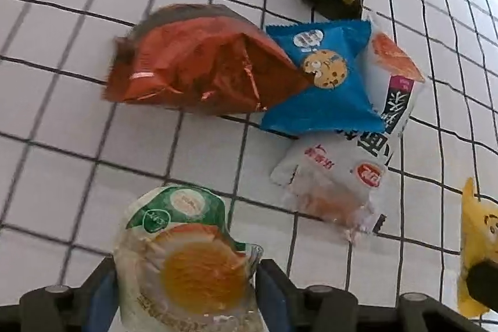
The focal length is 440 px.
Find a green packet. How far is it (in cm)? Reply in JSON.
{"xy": [185, 274], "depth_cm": 13.0}
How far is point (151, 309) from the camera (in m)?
0.129
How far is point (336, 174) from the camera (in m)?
0.232
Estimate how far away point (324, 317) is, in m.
0.085
